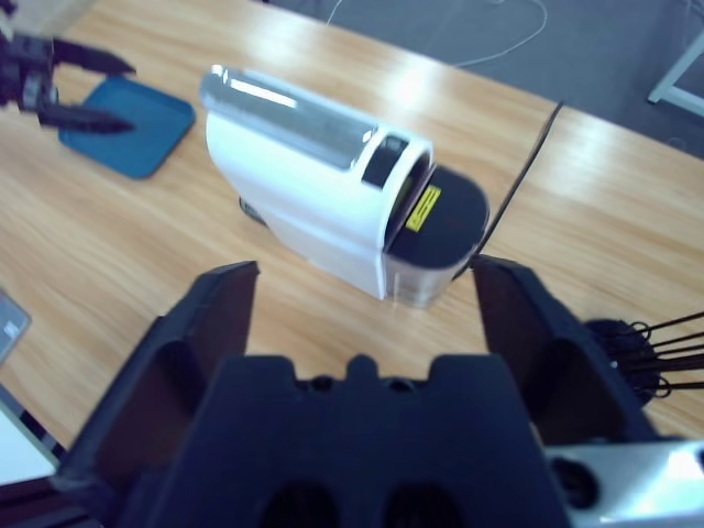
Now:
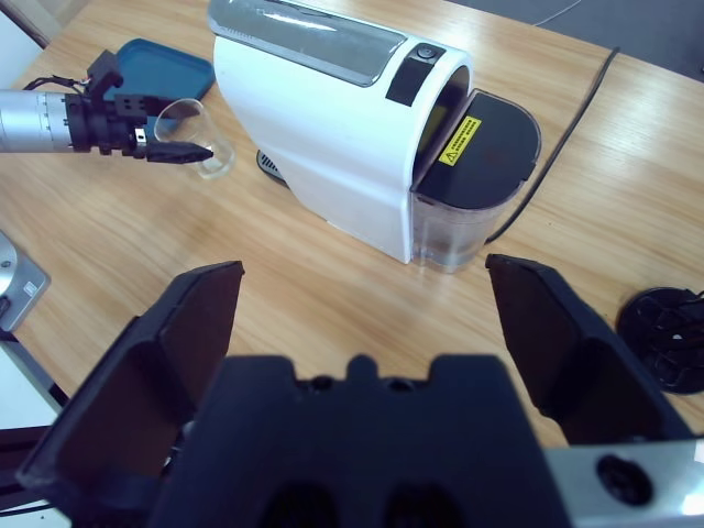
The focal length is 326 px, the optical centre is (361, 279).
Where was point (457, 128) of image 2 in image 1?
[420, 196]
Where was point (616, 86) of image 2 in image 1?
[561, 137]
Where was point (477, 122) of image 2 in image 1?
[438, 191]
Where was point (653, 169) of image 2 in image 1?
[591, 213]
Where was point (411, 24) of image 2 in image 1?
[381, 76]
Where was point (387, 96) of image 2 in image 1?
[363, 178]
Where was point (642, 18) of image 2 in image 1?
[593, 50]
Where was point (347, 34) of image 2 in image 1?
[327, 120]
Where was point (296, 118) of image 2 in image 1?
[282, 186]
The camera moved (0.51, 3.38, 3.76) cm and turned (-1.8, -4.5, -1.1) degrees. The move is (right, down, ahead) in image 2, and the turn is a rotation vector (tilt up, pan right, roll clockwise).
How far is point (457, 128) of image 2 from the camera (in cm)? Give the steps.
In image 1: (420, 196)
Lens distortion: small
Without the rotation = (420, 196) rotated by (1.8, 4.5, 1.1) degrees = (449, 185)
Parallax in y = 185 - 128 = 57 px
Pixels from centre = 185 - 279 = -94 px
Depth = (focal length · move down - pixels from centre · move ahead) / parallax = (326 · 3.38 - (-94) · 3.76) / 57 = (1101.88 - (-353.44)) / 57 = 1455.32 / 57 = 25.5 cm
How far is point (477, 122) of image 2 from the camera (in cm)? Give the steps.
In image 1: (438, 191)
Lens distortion: small
Without the rotation = (438, 191) rotated by (1.8, 4.5, 1.1) degrees = (468, 180)
Parallax in y = 180 - 122 = 58 px
Pixels from centre = 180 - 279 = -99 px
Depth = (focal length · move down - pixels from centre · move ahead) / parallax = (326 · 3.38 - (-99) · 3.76) / 58 = (1101.88 - (-372.24)) / 58 = 1474.12 / 58 = 25.4 cm
